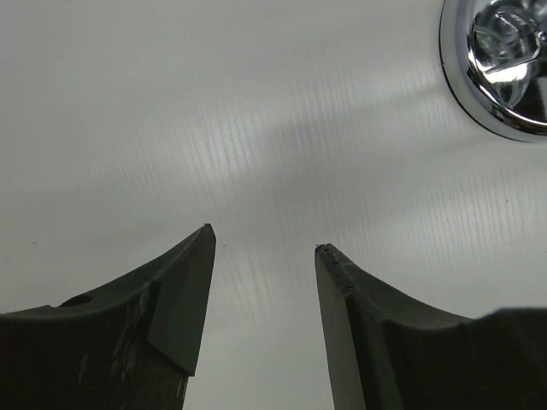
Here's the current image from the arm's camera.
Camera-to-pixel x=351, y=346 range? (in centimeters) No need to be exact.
8
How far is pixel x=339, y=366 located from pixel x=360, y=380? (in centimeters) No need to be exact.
2
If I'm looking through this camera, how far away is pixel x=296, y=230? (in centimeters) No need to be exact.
25
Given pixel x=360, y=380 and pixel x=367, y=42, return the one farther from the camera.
pixel x=367, y=42
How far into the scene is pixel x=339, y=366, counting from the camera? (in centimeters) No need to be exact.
10
